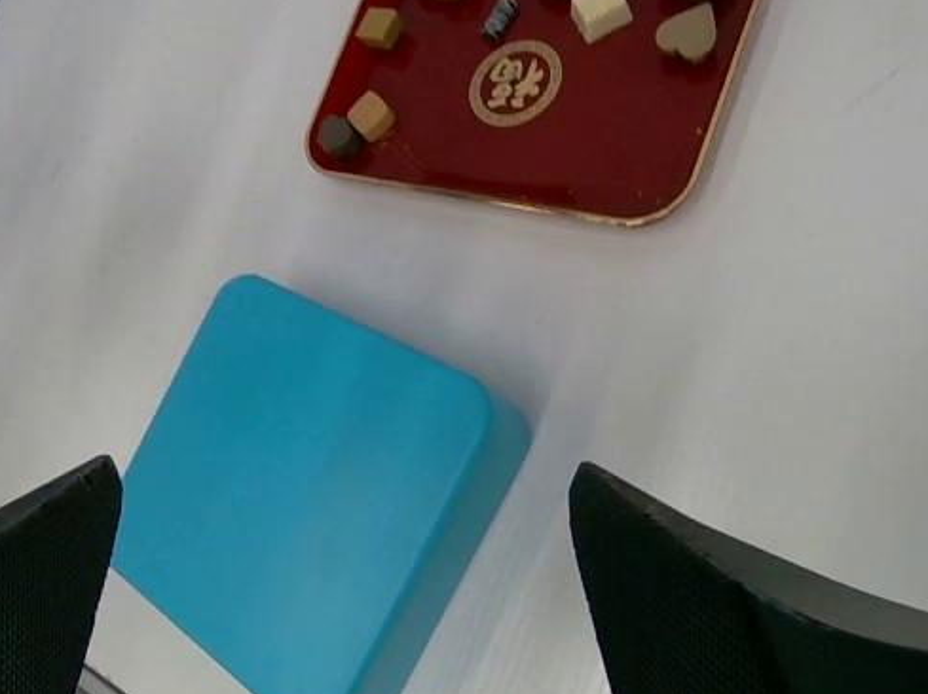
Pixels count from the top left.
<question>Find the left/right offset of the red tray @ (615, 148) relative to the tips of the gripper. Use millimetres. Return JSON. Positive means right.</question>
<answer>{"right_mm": 140}</answer>
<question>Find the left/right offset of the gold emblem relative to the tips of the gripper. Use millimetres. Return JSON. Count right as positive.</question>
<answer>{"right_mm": 94}</answer>
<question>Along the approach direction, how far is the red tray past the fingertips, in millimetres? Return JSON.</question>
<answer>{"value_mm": 267}</answer>
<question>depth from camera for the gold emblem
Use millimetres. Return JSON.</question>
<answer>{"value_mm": 432}</answer>
